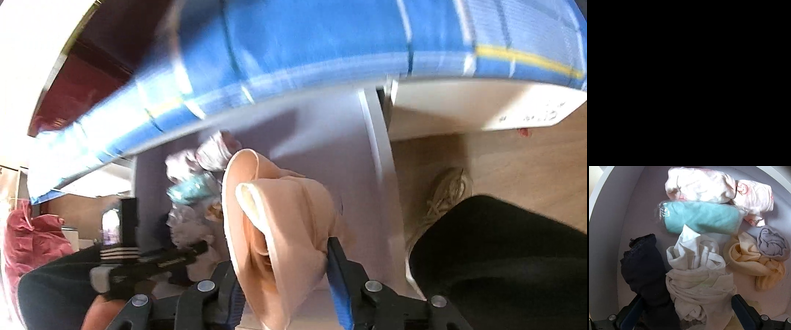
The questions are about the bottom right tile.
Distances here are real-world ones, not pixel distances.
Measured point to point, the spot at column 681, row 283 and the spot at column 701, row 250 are 1.5 inches apart.
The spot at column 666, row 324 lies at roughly 3.4 inches from the camera.
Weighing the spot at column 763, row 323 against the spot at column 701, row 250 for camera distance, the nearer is the spot at column 763, row 323.
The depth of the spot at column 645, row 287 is 3.6 inches.
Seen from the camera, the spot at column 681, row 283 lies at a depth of 3.7 inches.
